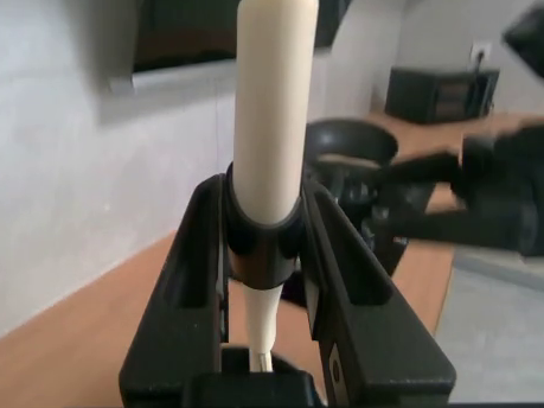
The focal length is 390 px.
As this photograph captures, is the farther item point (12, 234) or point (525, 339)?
point (525, 339)

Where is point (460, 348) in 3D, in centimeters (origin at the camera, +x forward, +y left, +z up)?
(173.5, -80.9, -62.3)

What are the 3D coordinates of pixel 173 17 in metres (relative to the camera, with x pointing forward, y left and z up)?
(0.536, 0.139, 0.264)

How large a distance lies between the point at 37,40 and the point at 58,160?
20.0cm

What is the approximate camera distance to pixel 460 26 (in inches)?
67.34

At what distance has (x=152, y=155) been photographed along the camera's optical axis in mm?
831

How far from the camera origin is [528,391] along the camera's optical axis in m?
1.593

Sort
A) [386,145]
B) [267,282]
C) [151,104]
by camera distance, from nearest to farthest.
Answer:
[267,282]
[151,104]
[386,145]

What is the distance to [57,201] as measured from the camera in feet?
2.229

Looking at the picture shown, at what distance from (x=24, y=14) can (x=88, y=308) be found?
50.1cm

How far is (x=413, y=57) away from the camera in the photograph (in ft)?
6.010

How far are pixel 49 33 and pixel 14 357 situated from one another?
0.521 m

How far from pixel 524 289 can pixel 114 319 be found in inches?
87.67

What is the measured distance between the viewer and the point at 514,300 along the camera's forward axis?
208.4 centimetres

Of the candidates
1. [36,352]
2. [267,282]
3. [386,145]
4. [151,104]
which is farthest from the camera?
[386,145]

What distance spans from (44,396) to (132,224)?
41.8 cm

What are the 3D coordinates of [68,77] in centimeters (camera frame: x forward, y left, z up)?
(64.0, 35.5, 22.0)

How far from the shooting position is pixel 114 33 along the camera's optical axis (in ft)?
2.230

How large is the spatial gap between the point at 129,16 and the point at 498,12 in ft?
5.119

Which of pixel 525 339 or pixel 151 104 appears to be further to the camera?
pixel 525 339

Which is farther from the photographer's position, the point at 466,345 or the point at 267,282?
the point at 466,345

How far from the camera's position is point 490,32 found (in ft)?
5.496

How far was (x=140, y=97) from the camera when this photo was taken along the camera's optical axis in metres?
0.768
